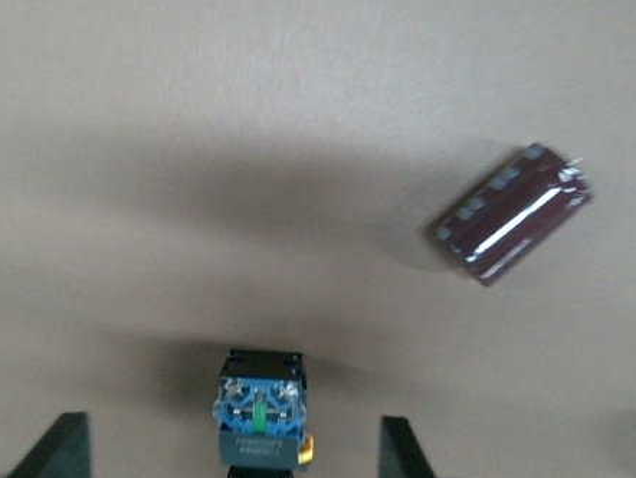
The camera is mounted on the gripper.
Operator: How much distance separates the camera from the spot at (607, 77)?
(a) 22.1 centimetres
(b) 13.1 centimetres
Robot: a
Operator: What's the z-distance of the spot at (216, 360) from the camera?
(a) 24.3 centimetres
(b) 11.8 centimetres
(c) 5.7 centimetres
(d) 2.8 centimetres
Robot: a
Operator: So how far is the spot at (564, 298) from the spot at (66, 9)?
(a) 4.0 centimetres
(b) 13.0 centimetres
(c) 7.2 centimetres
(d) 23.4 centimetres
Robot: d
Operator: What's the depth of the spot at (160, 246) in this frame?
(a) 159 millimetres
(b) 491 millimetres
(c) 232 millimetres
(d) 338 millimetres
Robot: c
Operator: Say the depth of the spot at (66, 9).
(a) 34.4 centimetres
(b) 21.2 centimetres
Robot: b
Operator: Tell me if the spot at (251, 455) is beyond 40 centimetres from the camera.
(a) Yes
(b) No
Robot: b
